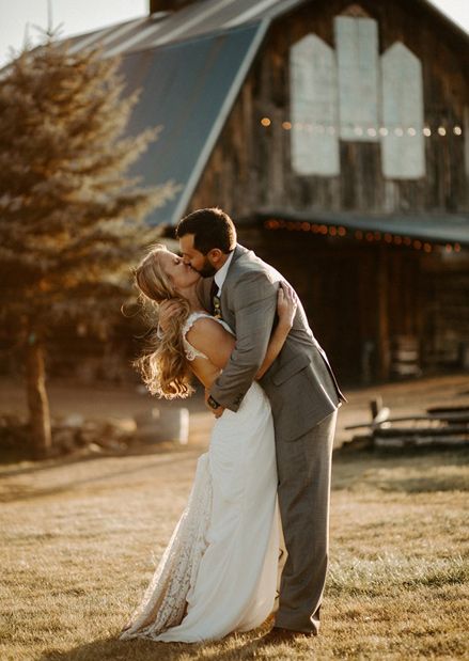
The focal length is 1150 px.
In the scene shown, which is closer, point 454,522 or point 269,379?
point 269,379

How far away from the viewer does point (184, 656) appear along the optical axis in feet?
17.2

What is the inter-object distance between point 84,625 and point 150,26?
27314 millimetres

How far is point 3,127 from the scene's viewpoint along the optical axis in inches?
643

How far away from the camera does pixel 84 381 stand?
25.3 m

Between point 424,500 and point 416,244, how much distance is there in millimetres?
13055

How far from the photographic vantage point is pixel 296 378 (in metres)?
5.45

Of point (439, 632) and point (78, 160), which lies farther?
point (78, 160)

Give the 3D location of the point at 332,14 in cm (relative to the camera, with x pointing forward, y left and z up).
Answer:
(2473, -211, 677)

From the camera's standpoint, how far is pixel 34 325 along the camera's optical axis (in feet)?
55.4

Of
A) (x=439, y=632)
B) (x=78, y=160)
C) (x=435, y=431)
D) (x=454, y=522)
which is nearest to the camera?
(x=439, y=632)

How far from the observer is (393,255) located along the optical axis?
2467 centimetres

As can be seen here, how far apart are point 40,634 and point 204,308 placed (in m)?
1.84

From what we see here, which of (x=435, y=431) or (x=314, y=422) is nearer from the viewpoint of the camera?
(x=314, y=422)

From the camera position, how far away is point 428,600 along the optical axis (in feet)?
19.7

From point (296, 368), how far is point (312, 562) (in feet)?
2.98

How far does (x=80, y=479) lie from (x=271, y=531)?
908cm

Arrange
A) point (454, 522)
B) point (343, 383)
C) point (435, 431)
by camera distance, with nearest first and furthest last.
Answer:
point (454, 522)
point (435, 431)
point (343, 383)

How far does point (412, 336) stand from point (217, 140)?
5.99 metres

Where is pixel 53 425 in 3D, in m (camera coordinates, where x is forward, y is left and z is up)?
(17.84, 2.79, -1.47)

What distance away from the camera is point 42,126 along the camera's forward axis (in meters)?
16.4

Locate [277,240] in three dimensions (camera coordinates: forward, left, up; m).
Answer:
(24.47, -0.91, 1.90)

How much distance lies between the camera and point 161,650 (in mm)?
5383
